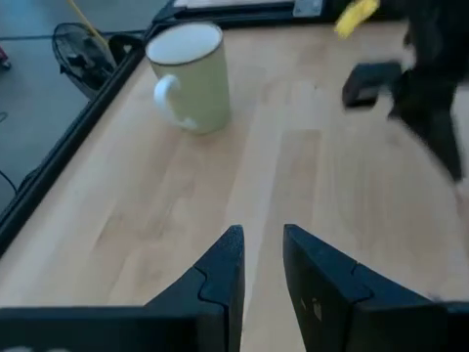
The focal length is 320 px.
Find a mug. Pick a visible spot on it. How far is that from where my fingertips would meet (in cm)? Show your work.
Where the fingertips would meet: at (260, 234), depth ≈ 11.0 cm
Mug: at (186, 49), depth ≈ 36.9 cm
Ahead = object depth - fingertip depth = 36.9 - 11.0 = 25.9 cm
Right of the fingertips ≈ -6.3 cm
Down from the fingertips ≈ -17.1 cm
Distance = sqrt(ahead^2 + right^2 + down^2) = sqrt(25.9^2 + (-6.3)^2 + (-17.1)^2) = 31.7 cm
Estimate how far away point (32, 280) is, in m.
0.342
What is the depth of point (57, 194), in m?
0.419
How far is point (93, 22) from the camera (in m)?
3.009
